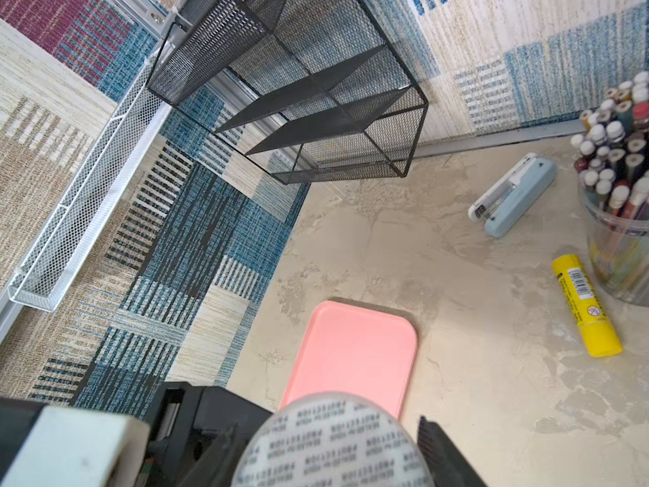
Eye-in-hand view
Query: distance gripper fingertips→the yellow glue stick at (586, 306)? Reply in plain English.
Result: The yellow glue stick at (586, 306) is 0.323 m away.
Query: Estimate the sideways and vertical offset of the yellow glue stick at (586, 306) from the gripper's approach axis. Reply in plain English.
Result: To center the yellow glue stick at (586, 306) on the tool axis, the gripper moves 0.247 m right and 0.077 m down.
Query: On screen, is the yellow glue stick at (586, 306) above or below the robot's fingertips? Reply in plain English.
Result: In the image, the yellow glue stick at (586, 306) is above the robot's fingertips.
